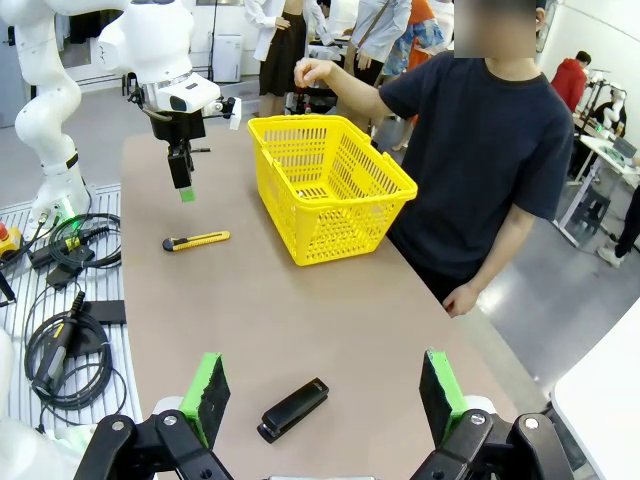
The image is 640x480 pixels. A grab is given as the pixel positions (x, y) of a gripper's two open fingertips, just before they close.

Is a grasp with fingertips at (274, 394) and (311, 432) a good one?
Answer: Yes

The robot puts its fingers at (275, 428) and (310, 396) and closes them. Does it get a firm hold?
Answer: No

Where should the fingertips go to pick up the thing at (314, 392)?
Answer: [[274, 396], [313, 428]]

